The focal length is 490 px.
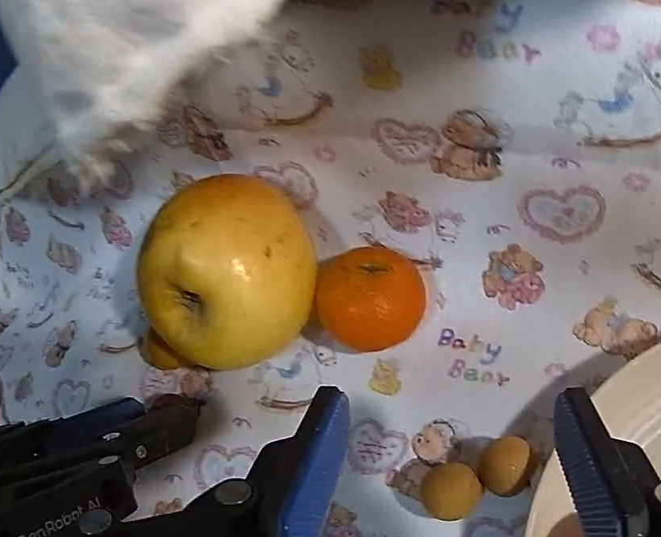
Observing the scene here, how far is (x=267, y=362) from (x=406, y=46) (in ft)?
0.545

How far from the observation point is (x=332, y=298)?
21.8cm

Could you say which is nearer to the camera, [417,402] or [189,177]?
[417,402]

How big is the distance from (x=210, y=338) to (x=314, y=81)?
0.113 m

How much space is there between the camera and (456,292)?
23.5 cm

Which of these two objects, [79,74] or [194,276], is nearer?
[79,74]

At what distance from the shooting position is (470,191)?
198 millimetres

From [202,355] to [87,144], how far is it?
15.1 cm

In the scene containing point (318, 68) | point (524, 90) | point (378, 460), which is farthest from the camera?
point (378, 460)

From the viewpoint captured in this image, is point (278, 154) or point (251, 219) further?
point (278, 154)

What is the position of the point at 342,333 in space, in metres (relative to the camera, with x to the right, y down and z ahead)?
(0.005, 0.029, 0.221)

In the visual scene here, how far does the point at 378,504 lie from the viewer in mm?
188

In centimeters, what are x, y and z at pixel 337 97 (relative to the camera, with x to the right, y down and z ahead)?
(0.1, -6.6, 18.4)

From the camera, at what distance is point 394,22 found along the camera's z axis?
0.153m

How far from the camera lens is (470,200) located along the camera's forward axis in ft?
0.660

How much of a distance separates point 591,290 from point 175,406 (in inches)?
7.81

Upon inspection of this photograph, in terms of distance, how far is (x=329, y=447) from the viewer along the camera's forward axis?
100 millimetres

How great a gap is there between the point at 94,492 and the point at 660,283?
24.0 cm

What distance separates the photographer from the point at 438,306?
239 millimetres

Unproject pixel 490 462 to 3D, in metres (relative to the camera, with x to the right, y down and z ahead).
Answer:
(0.057, 0.074, 0.168)

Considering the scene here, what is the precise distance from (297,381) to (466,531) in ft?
0.353

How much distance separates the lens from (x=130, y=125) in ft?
0.233

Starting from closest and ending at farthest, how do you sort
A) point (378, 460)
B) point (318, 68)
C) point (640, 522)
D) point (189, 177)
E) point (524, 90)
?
point (640, 522) < point (524, 90) < point (318, 68) < point (378, 460) < point (189, 177)
